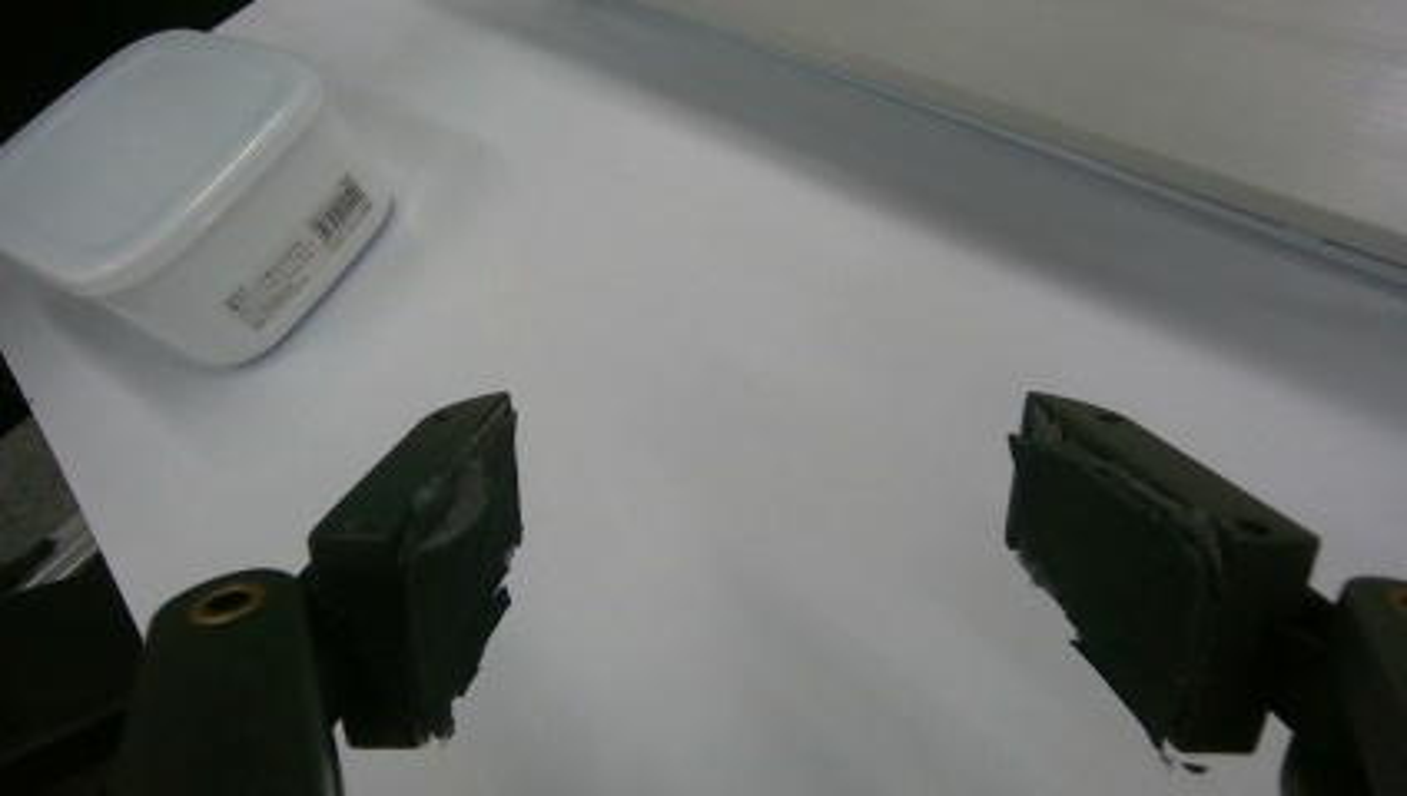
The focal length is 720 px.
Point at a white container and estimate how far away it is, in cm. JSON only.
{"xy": [197, 200], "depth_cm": 23.4}
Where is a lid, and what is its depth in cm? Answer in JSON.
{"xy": [147, 147], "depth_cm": 25.2}
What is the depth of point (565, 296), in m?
0.260
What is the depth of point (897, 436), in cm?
20.5
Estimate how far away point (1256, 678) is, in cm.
6.8
